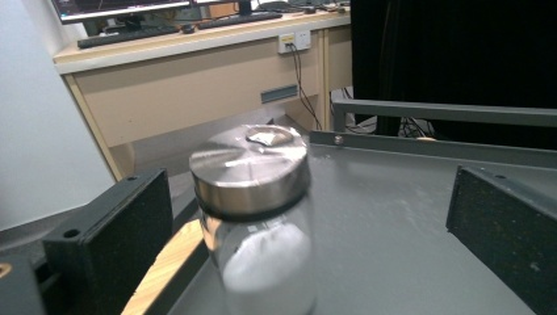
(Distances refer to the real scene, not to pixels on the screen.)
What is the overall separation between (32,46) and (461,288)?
1.503m

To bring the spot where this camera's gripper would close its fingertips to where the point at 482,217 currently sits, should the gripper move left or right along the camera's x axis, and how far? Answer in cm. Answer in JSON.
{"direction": "right", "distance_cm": 4.8}

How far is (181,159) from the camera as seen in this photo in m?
1.816

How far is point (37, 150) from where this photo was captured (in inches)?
49.66

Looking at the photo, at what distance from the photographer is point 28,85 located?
1.146 m

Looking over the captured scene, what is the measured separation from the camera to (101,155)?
1400 mm

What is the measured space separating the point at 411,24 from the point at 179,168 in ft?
4.719

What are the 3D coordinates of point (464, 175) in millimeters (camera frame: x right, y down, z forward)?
(56, 5, 85)

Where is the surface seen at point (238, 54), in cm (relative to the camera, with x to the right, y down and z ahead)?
(-20.0, -51.7, 142.1)

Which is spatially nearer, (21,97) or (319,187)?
(319,187)

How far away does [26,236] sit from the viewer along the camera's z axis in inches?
55.25

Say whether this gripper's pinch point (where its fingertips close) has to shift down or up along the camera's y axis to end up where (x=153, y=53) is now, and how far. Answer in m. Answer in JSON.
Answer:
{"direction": "up", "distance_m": 0.471}

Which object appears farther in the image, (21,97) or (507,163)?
(21,97)

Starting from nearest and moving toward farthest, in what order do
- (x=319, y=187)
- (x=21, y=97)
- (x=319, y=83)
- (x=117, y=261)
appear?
(x=117, y=261)
(x=319, y=187)
(x=21, y=97)
(x=319, y=83)

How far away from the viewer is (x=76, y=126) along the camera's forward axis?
4.201 ft

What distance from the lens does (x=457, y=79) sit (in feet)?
3.981

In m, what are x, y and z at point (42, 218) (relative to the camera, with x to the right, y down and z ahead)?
(-1.166, 0.300, 1.398)

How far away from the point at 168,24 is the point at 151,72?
43.7cm

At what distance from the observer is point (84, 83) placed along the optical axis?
1234 mm

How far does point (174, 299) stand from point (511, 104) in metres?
1.321

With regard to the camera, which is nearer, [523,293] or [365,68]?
[523,293]

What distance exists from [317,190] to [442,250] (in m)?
0.152

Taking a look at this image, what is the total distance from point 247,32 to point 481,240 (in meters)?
1.457

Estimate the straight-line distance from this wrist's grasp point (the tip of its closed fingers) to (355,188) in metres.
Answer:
0.267

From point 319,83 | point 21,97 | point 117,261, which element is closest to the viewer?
point 117,261

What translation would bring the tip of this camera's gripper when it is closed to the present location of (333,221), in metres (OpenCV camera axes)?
(0.051, 0.063, 0.203)

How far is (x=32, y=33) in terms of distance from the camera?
108.2 cm
